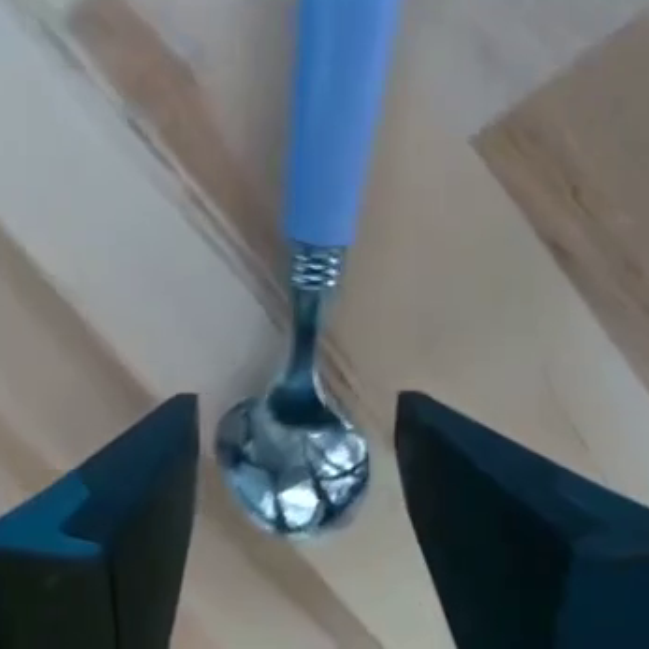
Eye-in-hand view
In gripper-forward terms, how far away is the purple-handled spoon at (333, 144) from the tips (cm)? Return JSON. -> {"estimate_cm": 1.5}
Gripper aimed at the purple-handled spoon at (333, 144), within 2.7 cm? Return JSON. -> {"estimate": false}
